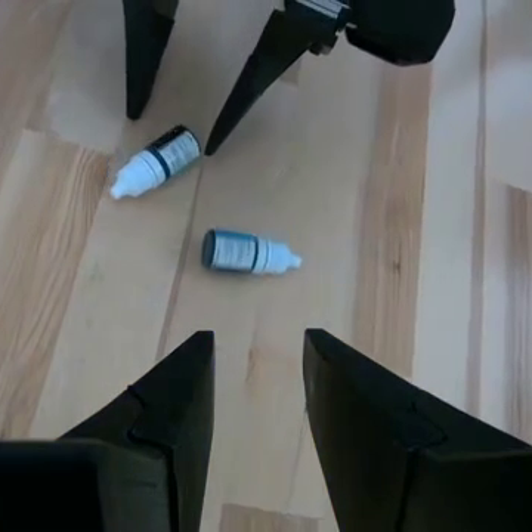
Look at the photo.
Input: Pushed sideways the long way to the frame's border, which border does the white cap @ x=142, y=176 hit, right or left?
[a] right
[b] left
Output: a
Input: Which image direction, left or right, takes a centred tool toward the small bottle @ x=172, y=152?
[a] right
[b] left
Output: b
